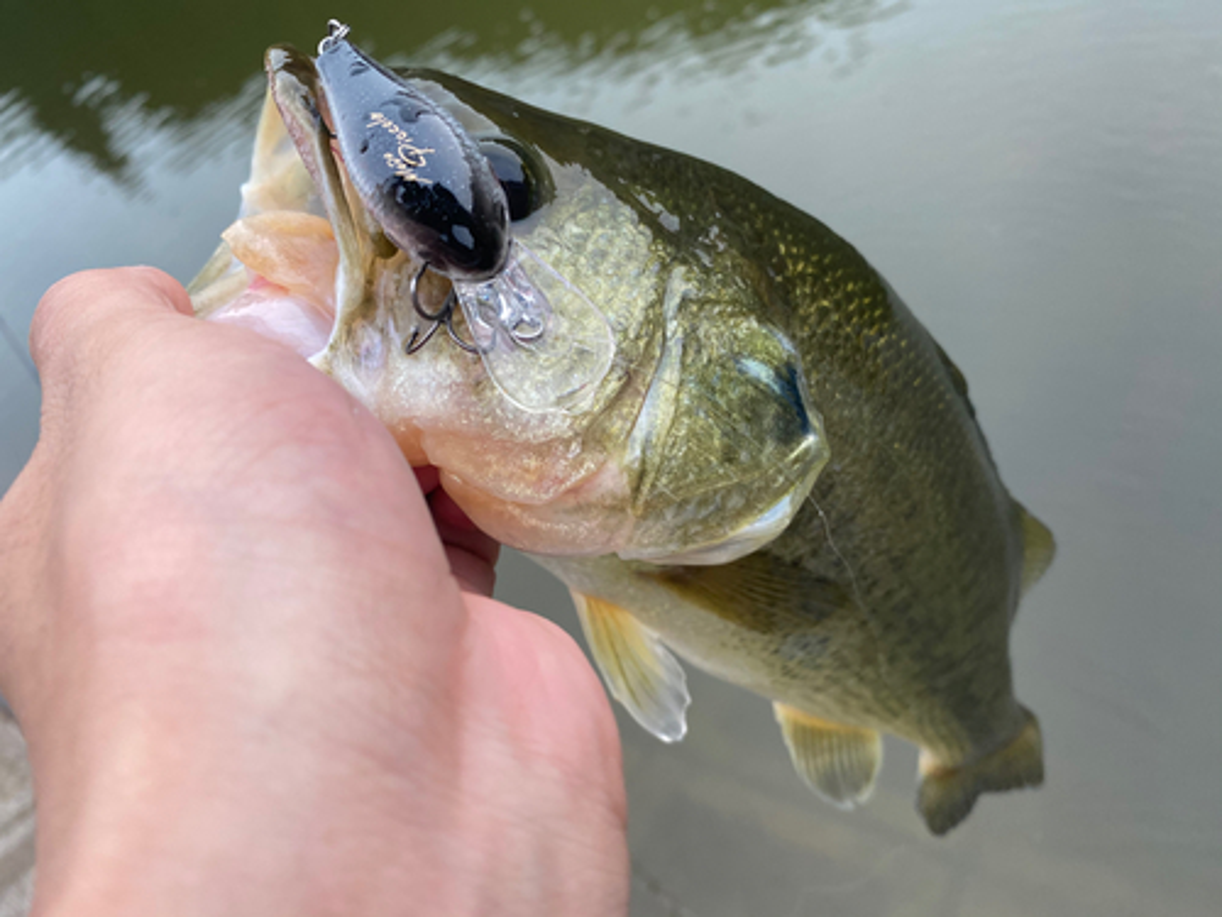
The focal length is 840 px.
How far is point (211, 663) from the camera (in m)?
0.103
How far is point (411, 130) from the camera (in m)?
0.119
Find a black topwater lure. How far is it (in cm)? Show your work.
Position in the image: (463, 231)
Endpoints: (326, 40), (580, 402)
Size in pixels = sqrt((580 - 326)^2 + (402 - 40)^2) = 442 px
True size ≈ 6.5 cm
Distance = focal length * true size / size in pixels = 840 * 6.5 / 442 = 12.4 cm
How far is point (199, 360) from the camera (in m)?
0.121
